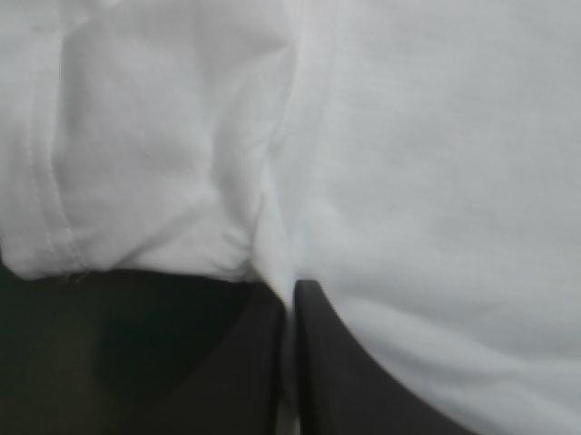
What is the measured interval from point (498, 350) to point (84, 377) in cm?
11.5

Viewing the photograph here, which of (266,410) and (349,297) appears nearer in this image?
(266,410)

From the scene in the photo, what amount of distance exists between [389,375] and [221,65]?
9.3cm

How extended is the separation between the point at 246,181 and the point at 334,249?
31 millimetres

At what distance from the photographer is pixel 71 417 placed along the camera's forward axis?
0.400 feet

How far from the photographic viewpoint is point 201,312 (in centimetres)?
12.4

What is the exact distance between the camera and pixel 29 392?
4.81 inches

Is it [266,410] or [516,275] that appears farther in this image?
[516,275]

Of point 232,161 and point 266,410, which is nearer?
point 266,410

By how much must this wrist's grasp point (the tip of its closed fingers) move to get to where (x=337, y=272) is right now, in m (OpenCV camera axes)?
(0.012, -0.010, 0.005)

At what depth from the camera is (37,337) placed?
123 mm

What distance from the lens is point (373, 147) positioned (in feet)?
0.428

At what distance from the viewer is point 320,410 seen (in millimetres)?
64

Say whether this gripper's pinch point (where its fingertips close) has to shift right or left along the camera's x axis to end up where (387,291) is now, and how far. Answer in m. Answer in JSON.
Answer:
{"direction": "right", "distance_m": 0.027}

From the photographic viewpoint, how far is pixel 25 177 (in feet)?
0.405

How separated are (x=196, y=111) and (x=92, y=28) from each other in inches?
1.51

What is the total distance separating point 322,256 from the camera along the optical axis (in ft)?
0.412

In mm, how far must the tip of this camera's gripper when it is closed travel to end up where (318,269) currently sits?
14

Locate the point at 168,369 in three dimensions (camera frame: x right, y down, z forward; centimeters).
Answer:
(-3.2, 4.8, 12.3)

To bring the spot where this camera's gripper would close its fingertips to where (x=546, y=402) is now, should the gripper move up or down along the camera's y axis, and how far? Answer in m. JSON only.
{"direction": "down", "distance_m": 0.027}

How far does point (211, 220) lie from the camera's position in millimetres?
124

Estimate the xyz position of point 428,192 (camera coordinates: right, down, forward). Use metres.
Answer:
(0.041, -0.001, 0.131)

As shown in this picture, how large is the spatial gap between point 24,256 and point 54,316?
1.8 centimetres

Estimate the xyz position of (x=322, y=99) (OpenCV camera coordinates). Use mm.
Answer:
(10, -28, 131)

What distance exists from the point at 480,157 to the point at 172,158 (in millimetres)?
89
